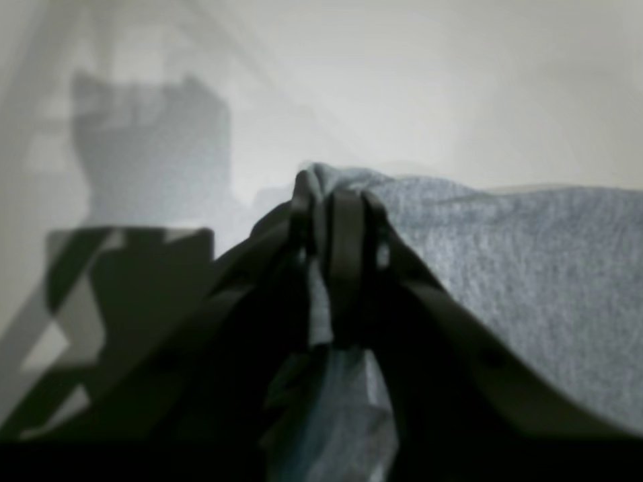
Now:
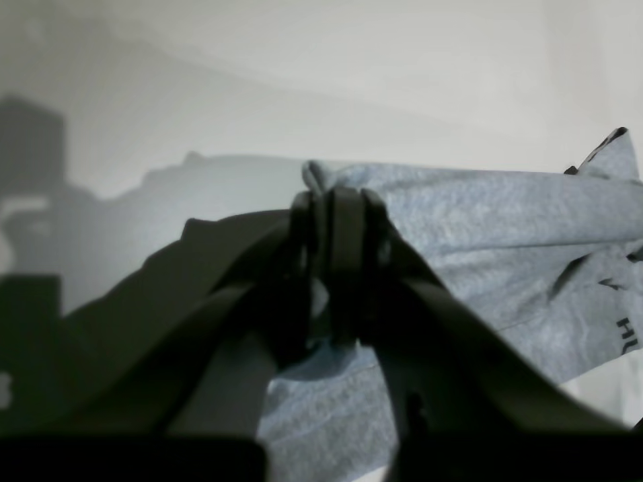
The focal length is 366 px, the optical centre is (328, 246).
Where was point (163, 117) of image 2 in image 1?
out of view
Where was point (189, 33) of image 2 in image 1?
out of view
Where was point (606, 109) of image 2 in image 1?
out of view
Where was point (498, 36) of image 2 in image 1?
out of view
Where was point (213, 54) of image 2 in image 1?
out of view
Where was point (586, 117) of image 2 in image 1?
out of view
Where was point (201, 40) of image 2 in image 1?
out of view
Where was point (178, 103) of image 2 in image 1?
out of view
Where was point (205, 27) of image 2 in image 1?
out of view
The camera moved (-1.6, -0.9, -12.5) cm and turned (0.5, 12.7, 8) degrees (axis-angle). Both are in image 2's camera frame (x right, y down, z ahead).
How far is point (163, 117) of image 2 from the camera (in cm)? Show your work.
Match in image 1: out of view, so can't triangulate
Depth by eye ~ 18.6 cm
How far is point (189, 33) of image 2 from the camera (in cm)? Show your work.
Match in image 1: out of view, so can't triangulate
Depth by eye ~ 19.5 cm
